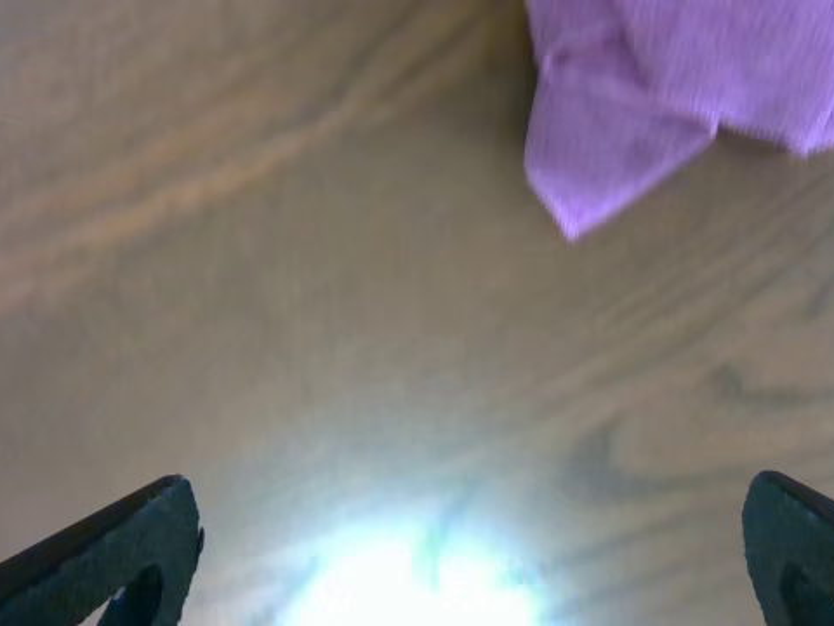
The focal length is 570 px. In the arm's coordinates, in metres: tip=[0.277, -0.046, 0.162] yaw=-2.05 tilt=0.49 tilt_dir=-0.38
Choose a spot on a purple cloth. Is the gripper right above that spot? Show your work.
Purple cloth: pixel (666, 70)
Going straight down, the gripper lands at: (483, 404)
Gap right in the image: about 0.081 m
Gap up in the image: about 0.150 m
Image right, in the arm's axes = (cos(yaw), sin(yaw)) = (cos(-2.05), sin(-2.05)) = (-0.461, -0.887)
Image up, in the arm's axes = (-sin(yaw), cos(yaw)) = (0.887, -0.461)
Move = gap right * image right + gap up * image up = 0.081 * (-0.461, -0.887) + 0.150 * (0.887, -0.461) = (0.096, -0.141) m
Target = tip + move = (0.277, -0.046) + (0.096, -0.141) = (0.373, -0.187) m
Distance to move = sqrt(0.096^2 + (-0.141)^2) = 0.171 m
Lined up (within 0.02 m)? 0.171 >= 0.02, so no
